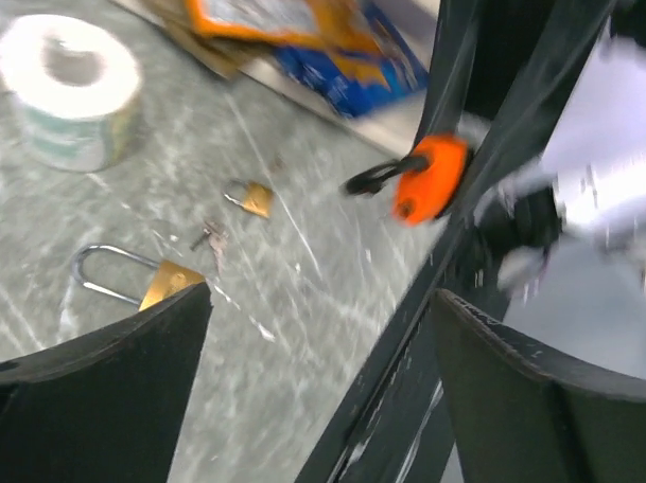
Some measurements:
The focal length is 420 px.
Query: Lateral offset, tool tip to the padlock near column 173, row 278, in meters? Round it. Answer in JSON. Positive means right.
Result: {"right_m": -0.15}
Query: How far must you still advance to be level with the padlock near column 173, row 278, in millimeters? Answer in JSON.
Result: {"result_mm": 150}
